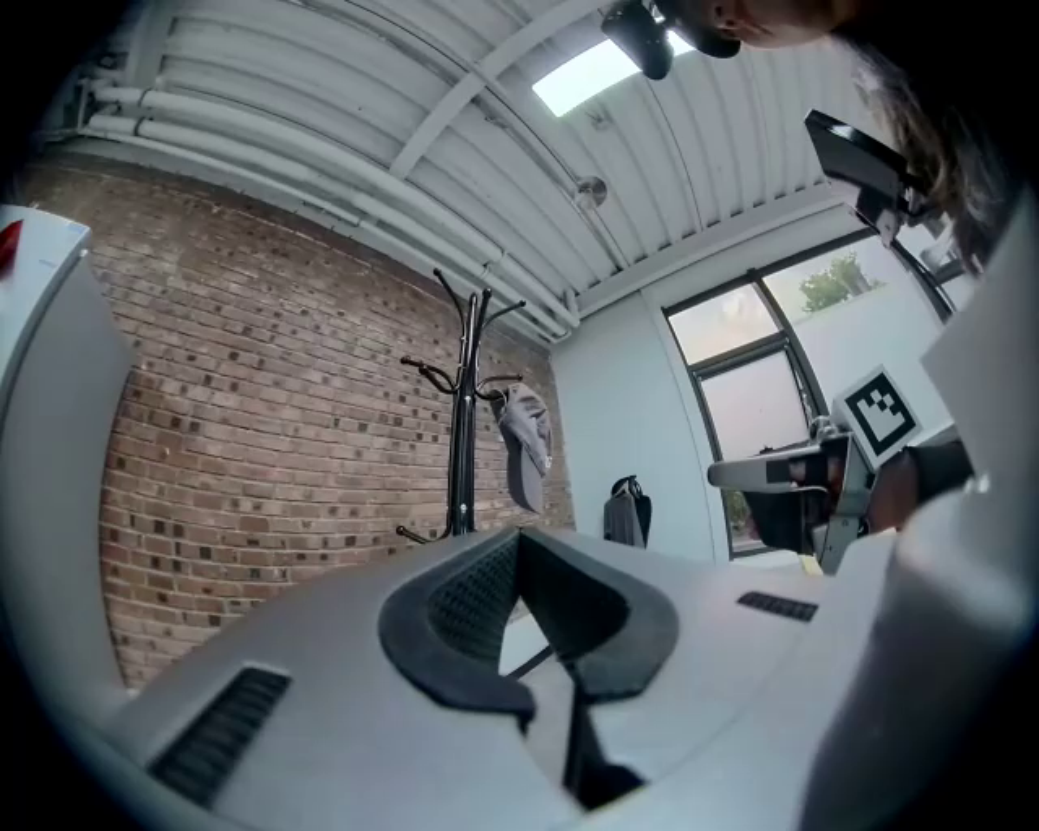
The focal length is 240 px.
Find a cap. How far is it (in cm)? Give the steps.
Location: (521, 414)
Endpoints: (515, 383), (540, 512)
Size in the image = sqrt((540 - 515)**2 + (512 - 383)**2) = 131 px
Physical size ~ 28.1 cm
Distance = focal length * physical size / size in the image = 240 * 28.1 / 131 = 51.5 cm
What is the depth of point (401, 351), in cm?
120.1
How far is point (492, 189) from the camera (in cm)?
125.5
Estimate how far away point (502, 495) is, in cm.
149.1
